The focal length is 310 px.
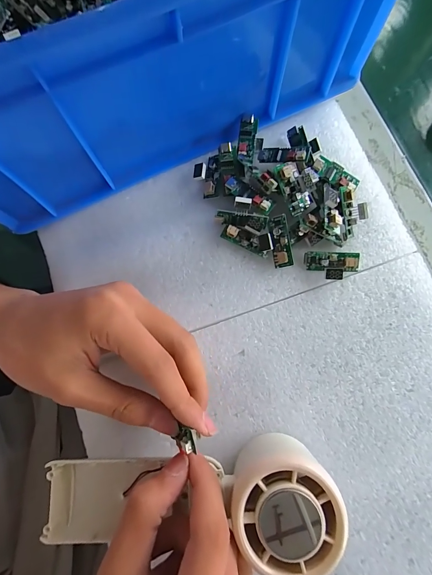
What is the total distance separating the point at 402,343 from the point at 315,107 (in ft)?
0.678

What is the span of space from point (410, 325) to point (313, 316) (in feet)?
0.230

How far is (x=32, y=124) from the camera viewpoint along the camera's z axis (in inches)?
6.89

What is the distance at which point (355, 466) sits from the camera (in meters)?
0.199

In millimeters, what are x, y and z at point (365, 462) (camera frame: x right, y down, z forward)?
(98, 115, 200)

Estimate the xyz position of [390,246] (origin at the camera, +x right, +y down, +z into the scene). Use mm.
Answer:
(133, -31, 232)

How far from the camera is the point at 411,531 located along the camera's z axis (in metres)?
0.192

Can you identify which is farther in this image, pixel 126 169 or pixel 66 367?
pixel 126 169

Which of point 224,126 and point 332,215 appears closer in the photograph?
point 332,215

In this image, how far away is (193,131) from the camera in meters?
0.240

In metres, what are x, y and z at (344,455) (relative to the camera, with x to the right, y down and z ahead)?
(0.084, 0.111, 0.201)

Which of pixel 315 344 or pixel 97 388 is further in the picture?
pixel 315 344

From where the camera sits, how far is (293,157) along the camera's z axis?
0.762 ft

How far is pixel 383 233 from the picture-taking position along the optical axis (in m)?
0.235

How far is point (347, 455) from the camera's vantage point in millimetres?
201

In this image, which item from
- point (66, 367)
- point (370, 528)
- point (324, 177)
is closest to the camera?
point (66, 367)

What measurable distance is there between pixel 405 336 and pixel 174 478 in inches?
7.10

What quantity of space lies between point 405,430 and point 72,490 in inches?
8.53

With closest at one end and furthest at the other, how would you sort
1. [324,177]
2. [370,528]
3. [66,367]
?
1. [66,367]
2. [370,528]
3. [324,177]

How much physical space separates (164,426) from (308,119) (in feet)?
0.866

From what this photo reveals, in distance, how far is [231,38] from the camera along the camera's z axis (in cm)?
17.5

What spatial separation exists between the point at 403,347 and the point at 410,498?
0.096 m

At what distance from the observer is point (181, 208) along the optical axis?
24.6cm
